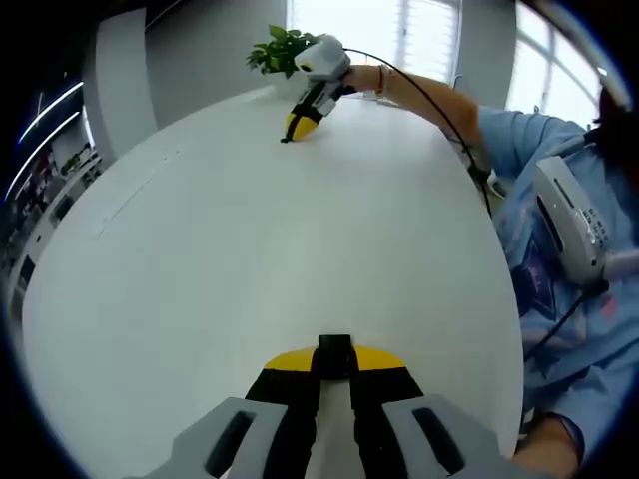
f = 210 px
The estimated depth of the black socket at pixel (334,354) from the camera is 11 centimetres.
From the lens, the wide white desk at pixel (231,249) is about 17 centimetres away.
The photo places the spot at pixel (469,265) at a depth of 17 centimetres.
The depth at the spot at pixel (356,229) is 19 centimetres.
Measured from the camera, the spot at pixel (173,274) is 15 centimetres away.
The distance from the camera to the spot at pixel (387,264) comes out to 17 centimetres.
The spot at pixel (479,121) sits 26 centimetres from the camera.
